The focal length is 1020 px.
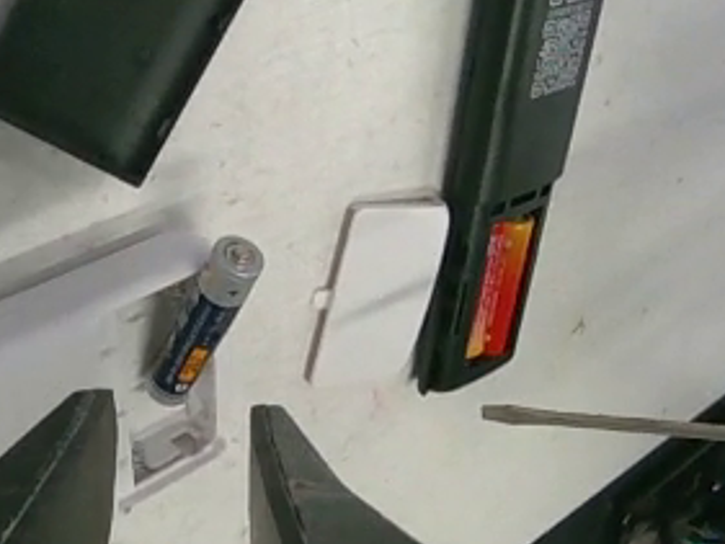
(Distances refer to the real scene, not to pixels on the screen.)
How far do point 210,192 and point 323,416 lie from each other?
8.7 cm

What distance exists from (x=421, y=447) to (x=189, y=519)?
9.3cm

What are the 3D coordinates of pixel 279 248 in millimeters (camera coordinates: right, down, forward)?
(-19, -5, 229)

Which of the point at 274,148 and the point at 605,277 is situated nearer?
the point at 274,148

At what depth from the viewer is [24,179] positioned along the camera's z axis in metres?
0.171

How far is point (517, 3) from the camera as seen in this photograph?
23.4 centimetres

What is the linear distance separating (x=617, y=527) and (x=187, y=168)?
340 millimetres

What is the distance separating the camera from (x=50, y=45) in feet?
0.521

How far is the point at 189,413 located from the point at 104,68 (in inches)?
3.29

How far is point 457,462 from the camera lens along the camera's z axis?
1.112 feet

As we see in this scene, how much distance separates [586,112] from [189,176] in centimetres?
14.3

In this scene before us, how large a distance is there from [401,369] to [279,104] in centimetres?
10.4

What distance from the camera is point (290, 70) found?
208 millimetres

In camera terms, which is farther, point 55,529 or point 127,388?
point 127,388

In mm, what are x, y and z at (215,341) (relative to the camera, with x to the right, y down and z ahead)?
(-29, 14, 195)

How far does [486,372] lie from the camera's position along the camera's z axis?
0.981 ft

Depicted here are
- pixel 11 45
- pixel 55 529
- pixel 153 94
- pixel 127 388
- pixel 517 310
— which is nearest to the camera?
pixel 55 529

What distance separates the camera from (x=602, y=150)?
0.318 meters

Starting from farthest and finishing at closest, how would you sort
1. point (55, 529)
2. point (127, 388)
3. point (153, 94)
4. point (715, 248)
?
point (715, 248)
point (127, 388)
point (153, 94)
point (55, 529)

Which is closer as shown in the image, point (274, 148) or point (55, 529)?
point (55, 529)

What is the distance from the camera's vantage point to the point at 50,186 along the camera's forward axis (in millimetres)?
176

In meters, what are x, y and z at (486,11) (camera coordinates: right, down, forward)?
(0.027, -0.059, 0.239)

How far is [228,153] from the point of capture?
0.671 ft
